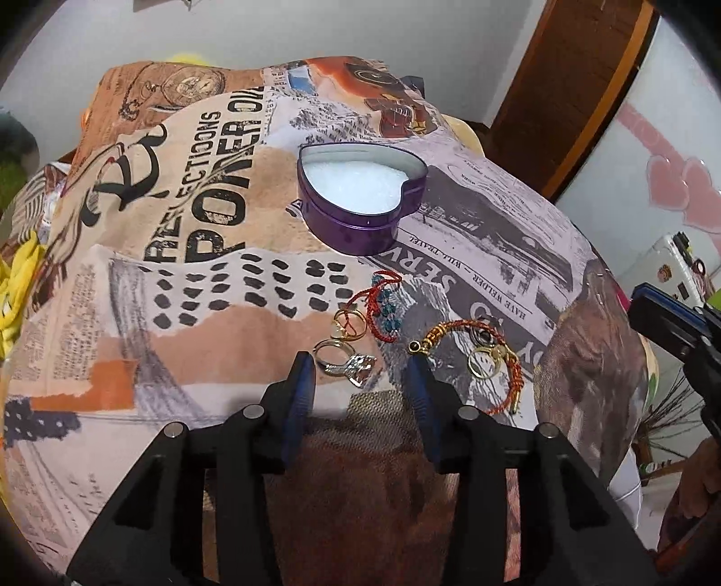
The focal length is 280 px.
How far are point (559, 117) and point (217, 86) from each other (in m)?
1.877

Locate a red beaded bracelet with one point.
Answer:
(383, 306)

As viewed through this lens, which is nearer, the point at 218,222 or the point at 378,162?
the point at 218,222

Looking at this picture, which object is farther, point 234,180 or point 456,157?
point 456,157

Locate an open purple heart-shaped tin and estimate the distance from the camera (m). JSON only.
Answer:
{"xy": [361, 198], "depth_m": 0.176}

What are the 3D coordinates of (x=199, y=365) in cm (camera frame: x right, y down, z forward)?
(-6.6, 3.1, 9.7)

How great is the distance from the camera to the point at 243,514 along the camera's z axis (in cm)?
3.9

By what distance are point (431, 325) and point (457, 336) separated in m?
0.017

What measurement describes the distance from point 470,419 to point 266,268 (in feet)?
0.420

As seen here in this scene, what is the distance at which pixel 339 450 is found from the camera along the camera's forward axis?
0.100 m

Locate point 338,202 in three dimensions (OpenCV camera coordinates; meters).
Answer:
(-0.015, -0.057, 0.173)

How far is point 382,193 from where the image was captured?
17.7 centimetres

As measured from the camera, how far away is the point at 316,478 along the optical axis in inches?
3.35

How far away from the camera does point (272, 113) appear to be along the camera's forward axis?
0.248m

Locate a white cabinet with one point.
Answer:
(653, 157)

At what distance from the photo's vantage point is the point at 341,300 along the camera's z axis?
15.7 cm

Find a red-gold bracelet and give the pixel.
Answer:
[514, 373]

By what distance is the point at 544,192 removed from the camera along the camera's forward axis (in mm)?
1002

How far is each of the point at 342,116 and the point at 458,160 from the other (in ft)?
0.488

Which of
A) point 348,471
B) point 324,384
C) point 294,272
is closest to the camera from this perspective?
point 348,471

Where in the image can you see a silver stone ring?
[349, 362]

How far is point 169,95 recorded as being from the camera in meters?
0.303

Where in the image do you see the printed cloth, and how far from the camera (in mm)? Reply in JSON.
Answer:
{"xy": [180, 270], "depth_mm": 137}
